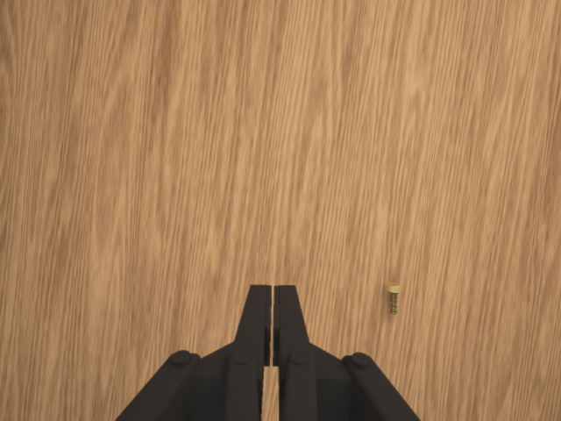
Range to the bolt at pixel (394, 297)? (in m) Number only.
=> 0.220
Estimate how far from the lens the spot at pixel (557, 95) is. (in m) Number only.
=> 0.224
Find the distance between the spot at pixel (498, 290) and the camera. (in m) Number only.
=> 0.229
How distant is the spot at pixel (383, 98) from the bolt at pixel (394, 297)? (in m) Number only.
=> 0.142
is the camera less than 0.1 meters away from the spot at pixel (39, 210)
=> no
Estimate, in the real 3D scene, the distance from the spot at pixel (39, 210) to the spot at pixel (408, 295). (in m) Number only.
=> 0.271
What's the depth to the spot at pixel (559, 417)? (in m) Number only.
=> 0.234
Find the depth of the spot at pixel (15, 394). (in m) Number only.
=> 0.224
